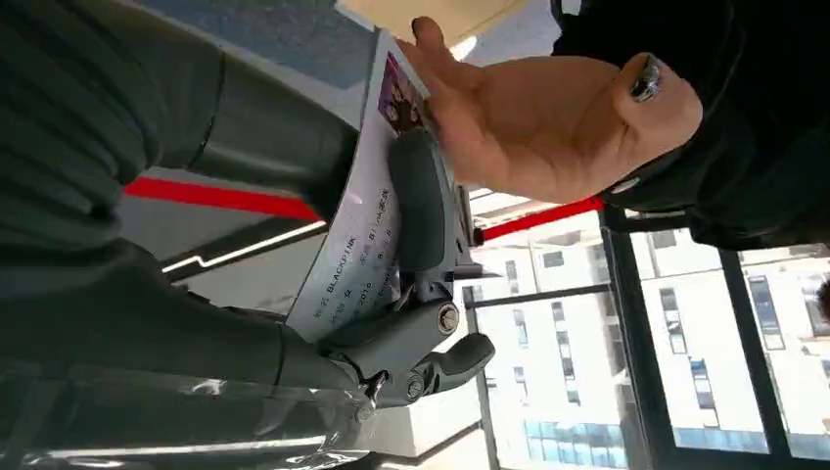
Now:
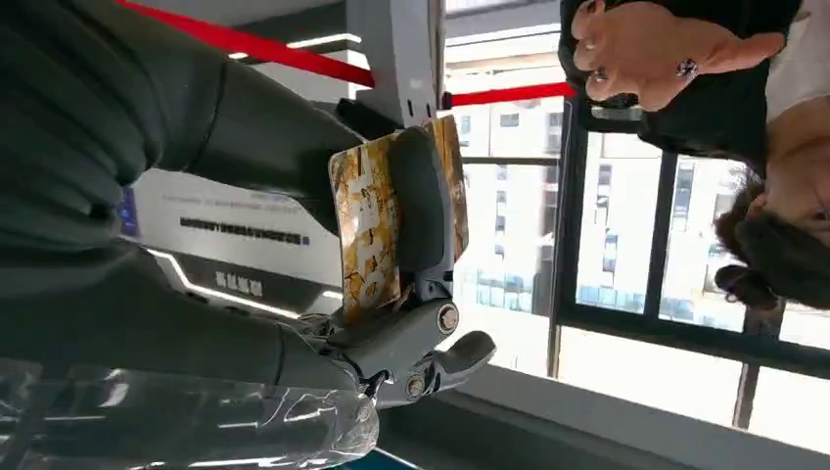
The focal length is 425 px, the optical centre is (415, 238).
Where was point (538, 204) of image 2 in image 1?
[602, 337]
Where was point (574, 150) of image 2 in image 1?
[625, 276]
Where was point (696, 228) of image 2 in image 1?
[796, 344]
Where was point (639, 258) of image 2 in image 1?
[740, 386]
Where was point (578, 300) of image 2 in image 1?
[680, 442]
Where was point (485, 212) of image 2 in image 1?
[547, 356]
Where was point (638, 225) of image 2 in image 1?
[725, 347]
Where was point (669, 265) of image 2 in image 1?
[783, 392]
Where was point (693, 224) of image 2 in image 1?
[791, 340]
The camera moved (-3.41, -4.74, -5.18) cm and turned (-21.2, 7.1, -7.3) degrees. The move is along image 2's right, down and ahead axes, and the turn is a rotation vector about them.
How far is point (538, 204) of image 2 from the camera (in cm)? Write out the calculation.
In image 1: (602, 337)
Lens distortion: small
Corrected for the turn = (602, 337) rotated by (21.2, -7.1, 7.3) degrees = (535, 195)
Disparity in y = 195 - 204 = -9 px, too small to triangulate
Estimated depth ≈ 356.3 cm
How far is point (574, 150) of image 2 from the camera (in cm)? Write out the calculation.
In image 1: (625, 276)
Lens distortion: small
Corrected for the turn = (625, 276) rotated by (21.2, -7.1, 7.3) degrees = (571, 141)
Disparity in y = 141 - 150 = -9 px, too small to triangulate
Estimated depth ≈ 315.7 cm
